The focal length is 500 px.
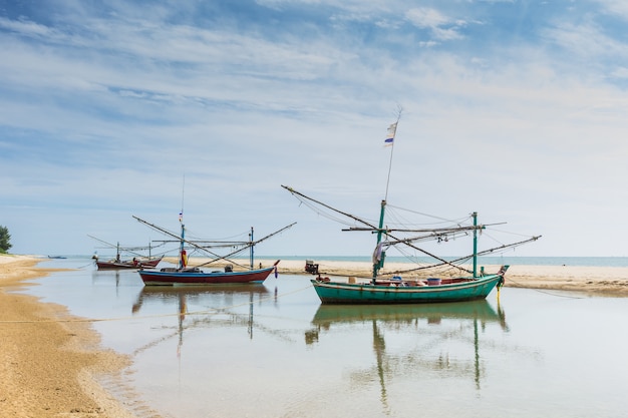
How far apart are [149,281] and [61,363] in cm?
3402

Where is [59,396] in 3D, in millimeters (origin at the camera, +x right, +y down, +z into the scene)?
(-5742, 4235, 11211)

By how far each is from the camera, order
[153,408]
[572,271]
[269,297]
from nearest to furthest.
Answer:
1. [153,408]
2. [269,297]
3. [572,271]

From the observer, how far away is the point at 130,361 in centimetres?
1571

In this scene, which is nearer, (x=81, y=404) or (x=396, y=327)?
(x=81, y=404)

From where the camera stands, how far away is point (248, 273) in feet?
166

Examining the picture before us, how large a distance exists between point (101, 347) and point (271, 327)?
8.14 metres

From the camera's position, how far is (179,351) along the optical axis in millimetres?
17375

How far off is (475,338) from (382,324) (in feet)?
16.4

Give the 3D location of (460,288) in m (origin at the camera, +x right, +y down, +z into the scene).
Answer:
(10.04, 5.41, 33.91)

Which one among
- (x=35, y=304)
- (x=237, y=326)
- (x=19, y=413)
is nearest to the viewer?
(x=19, y=413)

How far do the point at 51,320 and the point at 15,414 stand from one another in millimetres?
15233

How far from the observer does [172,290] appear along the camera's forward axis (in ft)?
151

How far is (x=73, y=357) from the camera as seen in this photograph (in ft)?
51.0

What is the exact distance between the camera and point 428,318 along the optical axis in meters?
27.3

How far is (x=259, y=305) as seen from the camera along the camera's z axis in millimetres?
33250

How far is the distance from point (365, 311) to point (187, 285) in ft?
78.9

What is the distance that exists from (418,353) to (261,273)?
1355 inches

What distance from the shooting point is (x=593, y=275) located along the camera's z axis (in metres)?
59.7

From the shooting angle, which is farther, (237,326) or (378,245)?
(378,245)

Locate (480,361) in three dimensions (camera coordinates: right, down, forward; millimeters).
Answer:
(5548, 5096, 16594)

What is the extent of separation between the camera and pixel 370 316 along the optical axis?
27.7 meters

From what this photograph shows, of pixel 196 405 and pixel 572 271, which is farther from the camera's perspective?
pixel 572 271
